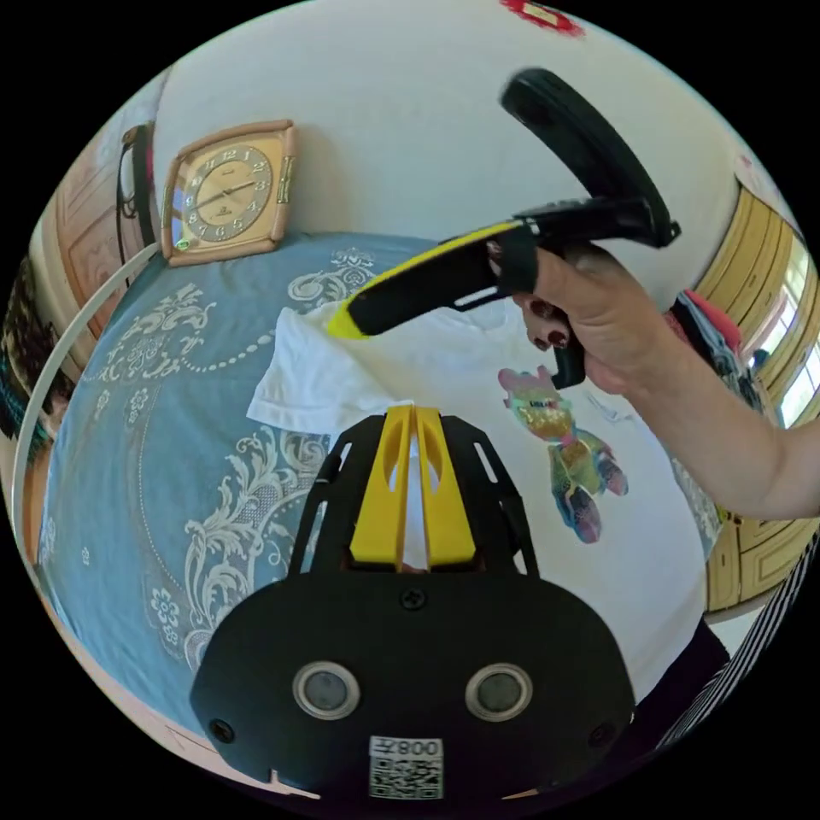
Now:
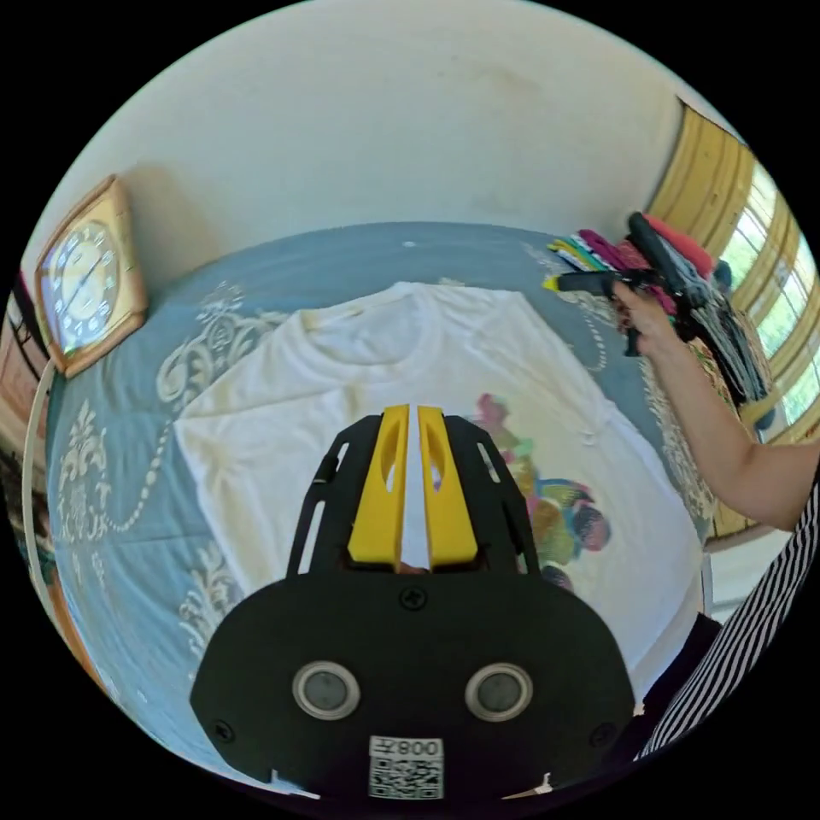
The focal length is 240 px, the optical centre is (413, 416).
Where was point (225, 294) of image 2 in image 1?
[358, 255]
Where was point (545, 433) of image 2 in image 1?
[582, 405]
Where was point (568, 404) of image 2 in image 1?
[600, 396]
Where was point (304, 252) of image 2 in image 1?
[420, 250]
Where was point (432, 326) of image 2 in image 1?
[512, 321]
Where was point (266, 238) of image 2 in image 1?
[388, 231]
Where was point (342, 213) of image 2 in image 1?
[450, 233]
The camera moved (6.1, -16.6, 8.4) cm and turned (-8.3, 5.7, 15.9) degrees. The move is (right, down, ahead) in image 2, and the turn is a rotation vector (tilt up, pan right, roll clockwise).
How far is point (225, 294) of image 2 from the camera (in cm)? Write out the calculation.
Match in image 1: (358, 255)
Lens distortion: too large to triangulate
Depth by eye ~ 33.0 cm
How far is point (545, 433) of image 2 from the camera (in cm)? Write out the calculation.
Match in image 1: (582, 405)
Lens distortion: too large to triangulate
Depth by eye ~ 28.0 cm
